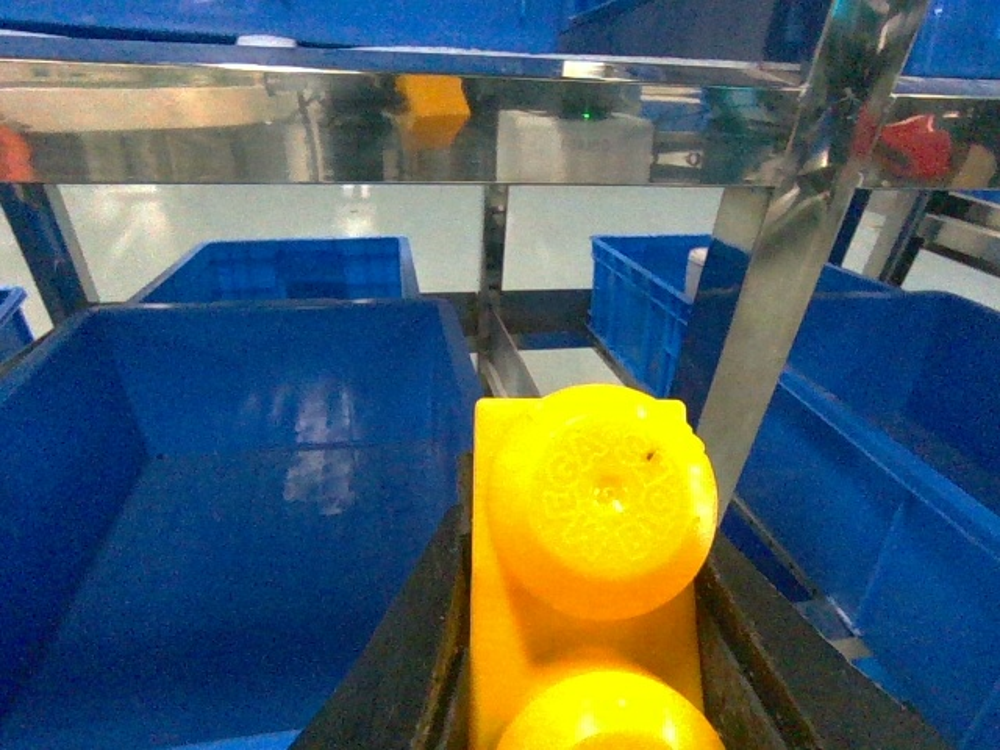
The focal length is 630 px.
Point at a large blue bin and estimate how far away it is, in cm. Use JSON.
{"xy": [360, 266], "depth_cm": 107.2}
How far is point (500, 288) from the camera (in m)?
1.093
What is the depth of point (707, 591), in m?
0.075
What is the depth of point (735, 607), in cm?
6.9
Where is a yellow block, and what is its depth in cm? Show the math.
Pixel: (596, 483)
Edges: (472, 567), (699, 567)
Span in the image = 699 − 472 = 227 px
True span ≈ 2.7 cm
Distance = focal length × true span / span in the image = 630 × 2.7 / 227 = 7.5 cm
